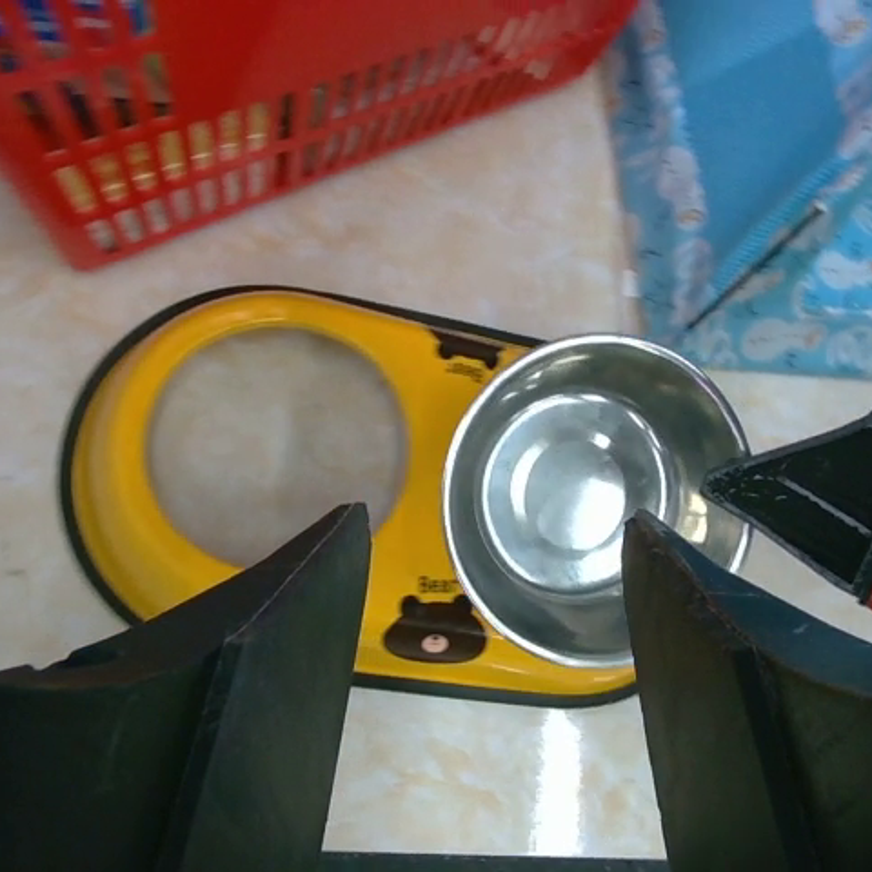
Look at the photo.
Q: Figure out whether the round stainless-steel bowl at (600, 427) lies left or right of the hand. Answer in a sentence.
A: Aligning the TCP with the round stainless-steel bowl requires a shift to the right.
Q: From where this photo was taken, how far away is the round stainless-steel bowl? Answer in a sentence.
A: The photo places the round stainless-steel bowl at a depth of 329 mm.
